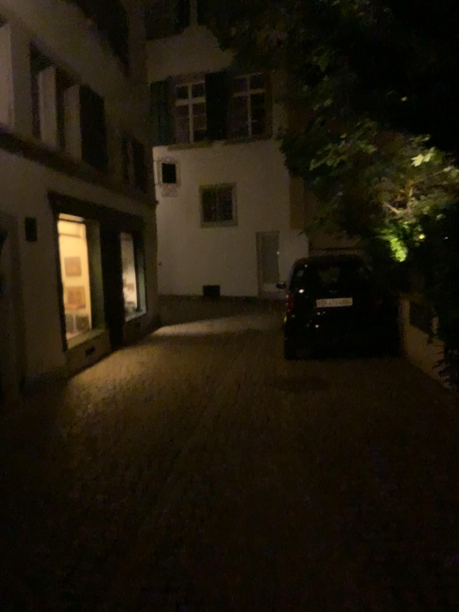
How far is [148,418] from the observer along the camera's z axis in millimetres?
4934

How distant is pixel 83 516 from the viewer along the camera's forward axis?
3131 mm

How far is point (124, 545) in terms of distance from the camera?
2834 millimetres

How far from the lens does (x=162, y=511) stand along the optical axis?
3.19m

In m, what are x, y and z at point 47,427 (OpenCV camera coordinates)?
(-1.63, 1.16, 4.65)

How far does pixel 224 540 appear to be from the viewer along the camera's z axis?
282cm

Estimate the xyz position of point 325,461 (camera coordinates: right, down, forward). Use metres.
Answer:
(0.71, 1.19, 3.78)

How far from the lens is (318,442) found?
416 cm

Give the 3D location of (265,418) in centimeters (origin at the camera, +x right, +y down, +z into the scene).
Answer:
(35, 112, 483)

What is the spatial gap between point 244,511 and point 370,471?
3.31ft

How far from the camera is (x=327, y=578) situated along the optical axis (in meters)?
2.44

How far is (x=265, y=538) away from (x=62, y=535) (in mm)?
1144

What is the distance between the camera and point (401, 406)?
4938 millimetres

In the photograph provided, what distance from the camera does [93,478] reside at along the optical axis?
367 cm
